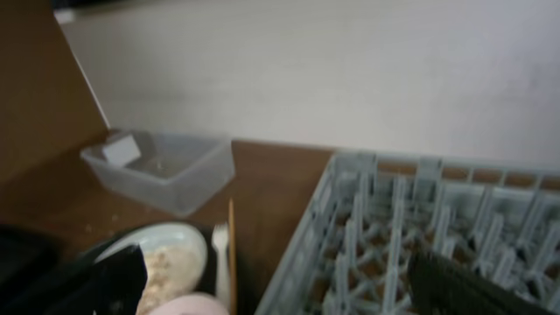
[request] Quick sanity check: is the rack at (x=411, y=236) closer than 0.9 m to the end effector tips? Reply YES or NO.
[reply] YES
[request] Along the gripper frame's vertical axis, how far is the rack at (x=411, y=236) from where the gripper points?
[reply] down 0.203 m
